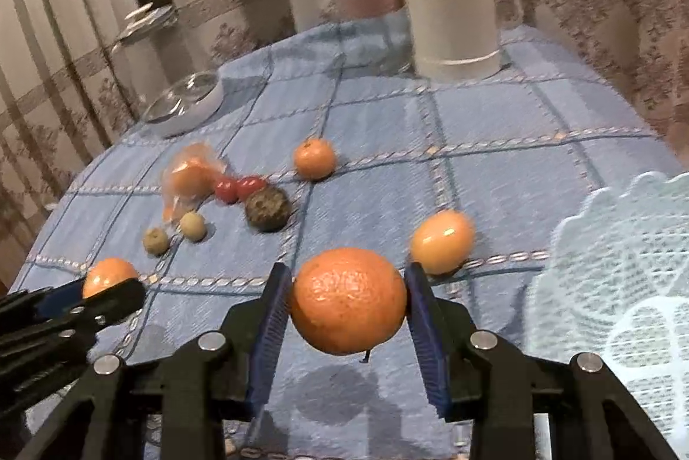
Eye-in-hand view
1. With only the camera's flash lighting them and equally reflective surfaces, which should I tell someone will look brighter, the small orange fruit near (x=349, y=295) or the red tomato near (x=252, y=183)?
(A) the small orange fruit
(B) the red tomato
A
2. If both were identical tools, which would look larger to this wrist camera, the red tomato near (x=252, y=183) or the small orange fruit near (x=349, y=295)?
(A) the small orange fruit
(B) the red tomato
A
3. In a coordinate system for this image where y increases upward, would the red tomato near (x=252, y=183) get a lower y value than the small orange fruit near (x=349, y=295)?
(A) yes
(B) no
B
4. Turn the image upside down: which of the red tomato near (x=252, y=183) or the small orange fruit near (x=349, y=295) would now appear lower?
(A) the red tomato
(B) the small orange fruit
A
